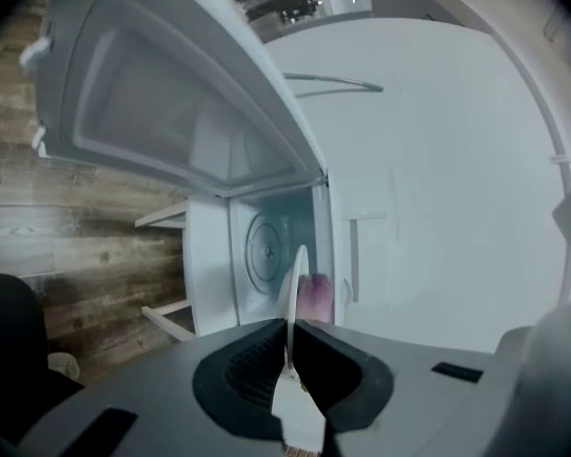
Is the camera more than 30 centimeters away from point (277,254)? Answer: Yes.
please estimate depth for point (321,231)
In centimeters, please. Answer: About 27.9 centimeters.
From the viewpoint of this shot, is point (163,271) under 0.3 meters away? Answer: No.
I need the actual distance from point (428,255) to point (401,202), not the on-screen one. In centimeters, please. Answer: About 21.8 centimeters, straight-line.
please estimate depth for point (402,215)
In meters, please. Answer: I'd say 0.503 meters.
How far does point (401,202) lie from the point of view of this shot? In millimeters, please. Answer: The camera is 506 millimeters from point (401,202).
